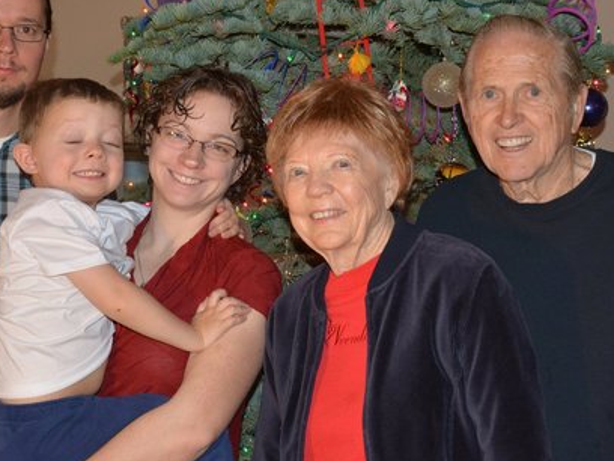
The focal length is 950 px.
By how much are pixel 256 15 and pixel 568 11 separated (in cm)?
82

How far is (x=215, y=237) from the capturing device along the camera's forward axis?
204 centimetres

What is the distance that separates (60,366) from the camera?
189 cm

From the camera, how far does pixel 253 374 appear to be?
1911 mm

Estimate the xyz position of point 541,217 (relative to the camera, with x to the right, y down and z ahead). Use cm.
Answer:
(46, -3, 189)

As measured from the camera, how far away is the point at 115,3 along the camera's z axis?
16.8 feet

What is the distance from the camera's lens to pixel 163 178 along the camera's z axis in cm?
200

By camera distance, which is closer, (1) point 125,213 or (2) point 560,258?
(2) point 560,258

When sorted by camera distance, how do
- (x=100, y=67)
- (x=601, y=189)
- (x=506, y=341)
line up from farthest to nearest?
(x=100, y=67)
(x=601, y=189)
(x=506, y=341)

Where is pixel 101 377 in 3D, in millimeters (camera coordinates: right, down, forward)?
(-424, 303, 1947)

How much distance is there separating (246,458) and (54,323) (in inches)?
36.2

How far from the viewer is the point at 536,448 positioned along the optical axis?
1562mm

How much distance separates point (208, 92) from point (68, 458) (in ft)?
2.63

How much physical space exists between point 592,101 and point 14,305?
4.92ft

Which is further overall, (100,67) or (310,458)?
(100,67)

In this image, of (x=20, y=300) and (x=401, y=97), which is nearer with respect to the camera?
(x=20, y=300)

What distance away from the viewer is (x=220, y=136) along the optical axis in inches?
79.1

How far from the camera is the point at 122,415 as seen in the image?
1848 millimetres

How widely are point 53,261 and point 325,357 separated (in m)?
0.59

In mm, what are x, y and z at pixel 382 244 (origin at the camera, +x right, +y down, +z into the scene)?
(141, 26, 1776)

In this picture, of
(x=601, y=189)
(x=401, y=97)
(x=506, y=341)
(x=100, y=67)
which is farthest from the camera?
(x=100, y=67)

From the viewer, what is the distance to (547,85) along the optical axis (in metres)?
1.86

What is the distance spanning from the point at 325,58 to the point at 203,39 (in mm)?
314
